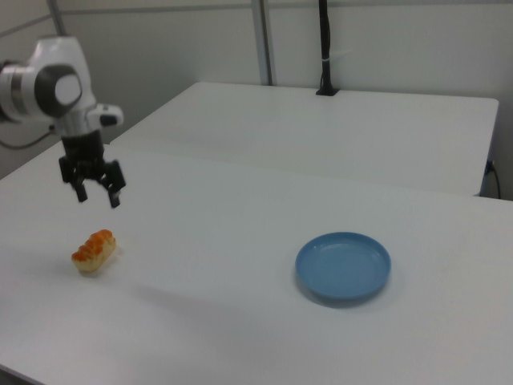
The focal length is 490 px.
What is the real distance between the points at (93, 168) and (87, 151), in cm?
4.5
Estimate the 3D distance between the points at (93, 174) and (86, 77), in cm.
19.5
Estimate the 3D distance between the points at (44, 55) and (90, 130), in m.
0.161
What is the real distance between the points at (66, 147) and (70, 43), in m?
0.201
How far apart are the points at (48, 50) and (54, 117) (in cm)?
11.9
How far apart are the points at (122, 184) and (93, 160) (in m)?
0.075
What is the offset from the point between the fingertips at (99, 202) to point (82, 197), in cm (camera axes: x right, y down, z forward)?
-4.1, -1.0, 1.3
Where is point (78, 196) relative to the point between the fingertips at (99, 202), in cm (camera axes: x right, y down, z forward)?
-4.7, -1.2, 0.4
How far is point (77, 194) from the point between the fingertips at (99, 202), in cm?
5.3
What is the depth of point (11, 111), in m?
0.825
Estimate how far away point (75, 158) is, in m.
0.963
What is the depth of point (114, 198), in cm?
101.4
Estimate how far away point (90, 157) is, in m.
0.967
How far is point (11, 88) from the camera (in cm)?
80.8
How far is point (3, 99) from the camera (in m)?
0.814
